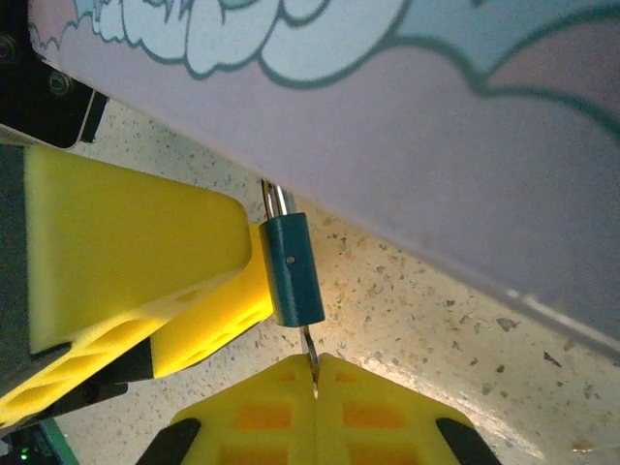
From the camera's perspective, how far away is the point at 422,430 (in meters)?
0.060

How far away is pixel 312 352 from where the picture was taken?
0.089 m

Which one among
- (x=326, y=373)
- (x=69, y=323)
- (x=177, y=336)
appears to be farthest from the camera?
(x=177, y=336)

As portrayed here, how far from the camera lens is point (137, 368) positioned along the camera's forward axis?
0.391 feet

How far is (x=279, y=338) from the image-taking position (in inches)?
5.91

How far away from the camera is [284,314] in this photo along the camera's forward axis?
0.081 m

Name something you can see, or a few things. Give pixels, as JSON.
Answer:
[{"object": "tin", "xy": [436, 146]}]

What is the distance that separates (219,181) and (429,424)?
0.460 feet

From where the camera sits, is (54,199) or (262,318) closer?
(54,199)

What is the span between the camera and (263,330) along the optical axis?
0.156 meters

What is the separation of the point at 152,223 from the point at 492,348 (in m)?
0.087

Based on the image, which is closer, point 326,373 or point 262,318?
point 326,373

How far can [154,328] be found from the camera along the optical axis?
7.9cm

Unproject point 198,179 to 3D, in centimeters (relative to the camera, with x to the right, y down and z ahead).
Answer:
(-5.6, -2.8, 18.6)

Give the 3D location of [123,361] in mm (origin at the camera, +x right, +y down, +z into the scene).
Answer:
(-60, 40, 119)

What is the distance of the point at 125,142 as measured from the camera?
241mm

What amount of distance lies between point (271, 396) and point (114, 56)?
7.3 centimetres
